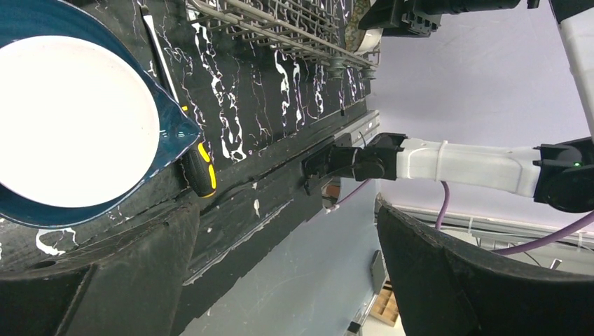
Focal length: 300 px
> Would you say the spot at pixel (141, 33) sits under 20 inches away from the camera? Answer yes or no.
yes
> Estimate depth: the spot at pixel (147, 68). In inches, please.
11.6 inches
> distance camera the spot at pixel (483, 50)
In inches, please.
25.1 inches
